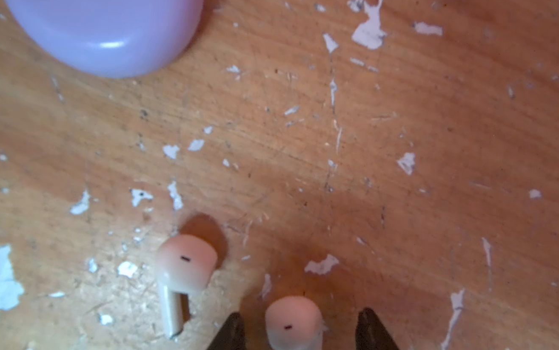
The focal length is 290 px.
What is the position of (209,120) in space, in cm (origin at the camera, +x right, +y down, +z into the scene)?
(-2.3, -1.7, 9.6)

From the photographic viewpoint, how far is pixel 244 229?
0.099 m

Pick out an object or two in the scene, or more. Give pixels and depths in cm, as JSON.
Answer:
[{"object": "cream earbud", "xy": [187, 265], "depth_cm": 8.8}]

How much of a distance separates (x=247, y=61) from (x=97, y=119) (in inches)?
2.00

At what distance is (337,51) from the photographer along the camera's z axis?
0.306 ft

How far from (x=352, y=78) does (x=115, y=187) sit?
0.085 meters

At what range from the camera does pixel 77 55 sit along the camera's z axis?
7.9 centimetres

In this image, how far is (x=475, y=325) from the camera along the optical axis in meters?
0.103

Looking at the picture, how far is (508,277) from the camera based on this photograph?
102 mm

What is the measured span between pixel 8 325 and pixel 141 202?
0.185 feet

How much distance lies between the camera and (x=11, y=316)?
10.2 centimetres

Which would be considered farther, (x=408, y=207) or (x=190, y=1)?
(x=408, y=207)

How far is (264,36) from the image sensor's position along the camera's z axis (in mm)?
93

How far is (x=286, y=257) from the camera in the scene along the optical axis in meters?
0.100

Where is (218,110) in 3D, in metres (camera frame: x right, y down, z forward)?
(-0.019, -0.020, 0.095)

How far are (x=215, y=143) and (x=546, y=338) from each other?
142mm

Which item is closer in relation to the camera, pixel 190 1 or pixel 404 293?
pixel 190 1
